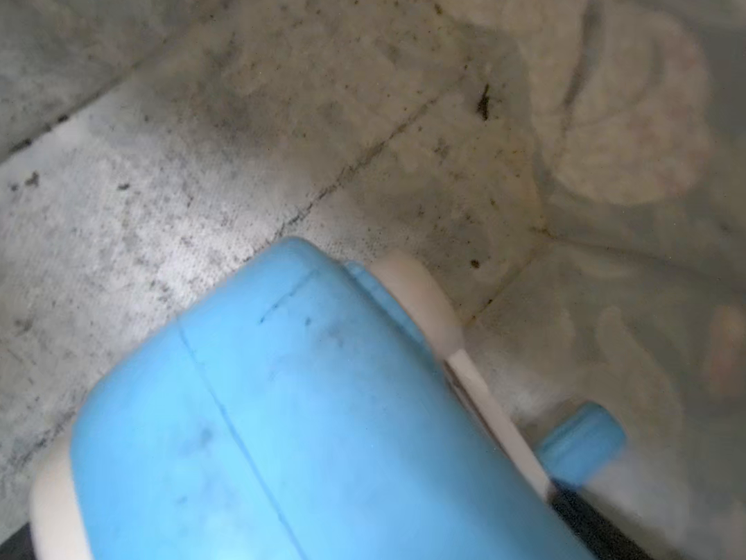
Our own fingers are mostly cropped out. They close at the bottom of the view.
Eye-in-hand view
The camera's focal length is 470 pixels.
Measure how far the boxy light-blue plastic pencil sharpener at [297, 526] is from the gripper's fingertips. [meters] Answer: 0.038
